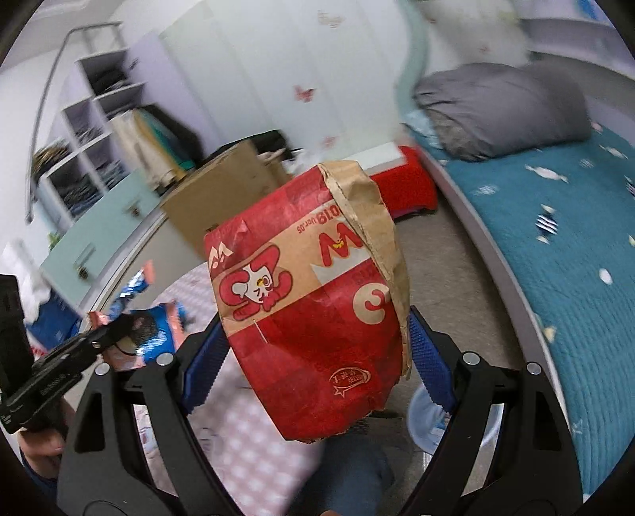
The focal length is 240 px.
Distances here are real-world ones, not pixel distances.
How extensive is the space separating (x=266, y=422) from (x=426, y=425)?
2.229ft

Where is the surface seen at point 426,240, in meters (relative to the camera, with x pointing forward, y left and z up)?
(1.223, -0.570, 0.023)

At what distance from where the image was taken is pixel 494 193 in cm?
63.9

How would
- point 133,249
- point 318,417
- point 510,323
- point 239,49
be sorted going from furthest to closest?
point 239,49, point 133,249, point 510,323, point 318,417

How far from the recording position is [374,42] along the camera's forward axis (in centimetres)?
101.6

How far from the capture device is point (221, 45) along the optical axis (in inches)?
41.03

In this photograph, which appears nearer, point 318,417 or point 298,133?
point 318,417

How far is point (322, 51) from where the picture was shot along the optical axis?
108.4cm

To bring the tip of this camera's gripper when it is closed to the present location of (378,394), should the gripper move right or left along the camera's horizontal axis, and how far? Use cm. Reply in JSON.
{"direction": "right", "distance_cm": 2.5}

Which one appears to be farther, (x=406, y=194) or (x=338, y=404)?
(x=406, y=194)

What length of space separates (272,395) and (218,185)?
95.3 cm

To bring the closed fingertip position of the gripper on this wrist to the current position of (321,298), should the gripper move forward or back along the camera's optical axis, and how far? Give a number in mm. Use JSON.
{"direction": "back", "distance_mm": 39}

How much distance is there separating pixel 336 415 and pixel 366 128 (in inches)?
61.01

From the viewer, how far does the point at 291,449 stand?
160mm

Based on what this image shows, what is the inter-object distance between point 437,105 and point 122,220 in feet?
5.088

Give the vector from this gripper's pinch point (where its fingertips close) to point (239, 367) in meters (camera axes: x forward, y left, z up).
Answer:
(0.130, 0.098, -0.113)

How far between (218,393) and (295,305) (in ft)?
0.804

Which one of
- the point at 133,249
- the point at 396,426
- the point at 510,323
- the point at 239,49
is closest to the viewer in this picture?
the point at 396,426

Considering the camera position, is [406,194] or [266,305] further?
[406,194]

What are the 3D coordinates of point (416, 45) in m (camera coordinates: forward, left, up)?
(0.973, -0.558, 1.150)

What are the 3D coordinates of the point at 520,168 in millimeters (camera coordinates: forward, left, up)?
(651, -752, 283)

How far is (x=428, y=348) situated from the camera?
0.080 meters

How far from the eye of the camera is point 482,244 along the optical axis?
0.666 meters

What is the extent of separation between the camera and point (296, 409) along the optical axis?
0.286 feet

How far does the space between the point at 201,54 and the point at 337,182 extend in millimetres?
1717

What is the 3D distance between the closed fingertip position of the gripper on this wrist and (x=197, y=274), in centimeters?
46.1

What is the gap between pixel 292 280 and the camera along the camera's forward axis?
93mm
